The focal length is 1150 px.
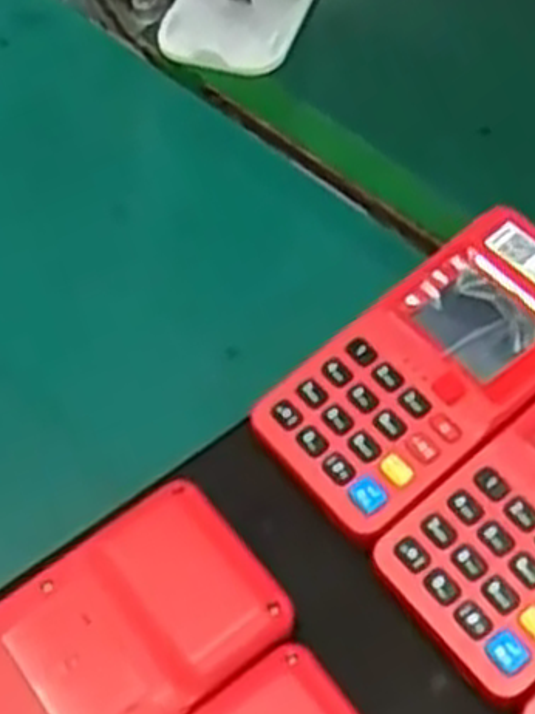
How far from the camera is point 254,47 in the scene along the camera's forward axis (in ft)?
1.691

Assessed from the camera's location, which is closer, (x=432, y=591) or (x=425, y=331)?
(x=432, y=591)

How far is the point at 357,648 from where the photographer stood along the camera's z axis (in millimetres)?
368

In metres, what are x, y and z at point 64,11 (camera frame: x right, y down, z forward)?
(-0.098, -0.167, 0.544)

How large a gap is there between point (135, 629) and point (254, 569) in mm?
39

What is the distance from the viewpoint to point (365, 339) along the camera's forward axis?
39.8 cm

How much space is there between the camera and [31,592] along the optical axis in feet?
1.181

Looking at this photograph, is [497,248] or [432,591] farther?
[497,248]

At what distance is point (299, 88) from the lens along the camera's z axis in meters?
0.514

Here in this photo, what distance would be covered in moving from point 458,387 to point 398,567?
2.51 inches

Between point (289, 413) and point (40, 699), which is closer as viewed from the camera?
point (40, 699)

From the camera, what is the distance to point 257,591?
0.353m

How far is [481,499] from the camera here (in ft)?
1.197

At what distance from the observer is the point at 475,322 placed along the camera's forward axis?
39.7 cm

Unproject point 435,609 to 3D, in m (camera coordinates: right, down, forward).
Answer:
(0.050, 0.075, 0.352)

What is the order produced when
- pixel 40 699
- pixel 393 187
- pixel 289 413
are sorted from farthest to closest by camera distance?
pixel 393 187 > pixel 289 413 > pixel 40 699

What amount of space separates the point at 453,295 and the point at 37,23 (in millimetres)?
262

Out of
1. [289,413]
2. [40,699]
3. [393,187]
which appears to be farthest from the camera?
[393,187]

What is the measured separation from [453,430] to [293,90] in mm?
203

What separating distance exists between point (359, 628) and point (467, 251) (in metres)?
0.135

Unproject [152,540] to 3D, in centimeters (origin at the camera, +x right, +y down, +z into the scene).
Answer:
(-3.6, 5.6, 36.4)

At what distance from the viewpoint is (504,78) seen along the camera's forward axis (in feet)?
2.258

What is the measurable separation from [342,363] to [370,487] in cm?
4.6
